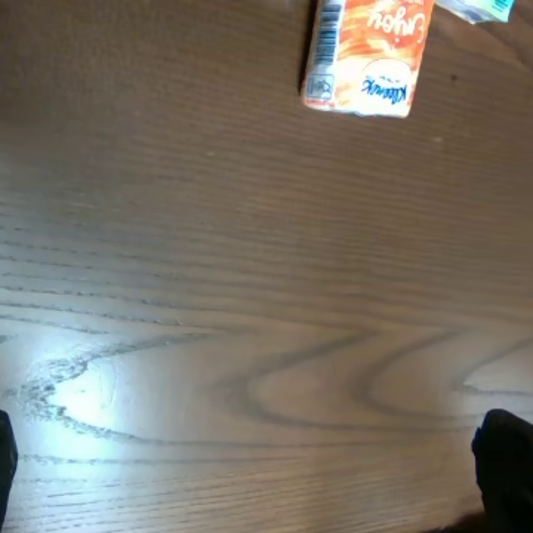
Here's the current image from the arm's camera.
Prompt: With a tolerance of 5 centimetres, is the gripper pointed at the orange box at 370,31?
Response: No

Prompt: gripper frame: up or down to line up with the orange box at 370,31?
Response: Up

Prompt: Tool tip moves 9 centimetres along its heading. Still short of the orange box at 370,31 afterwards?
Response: Yes

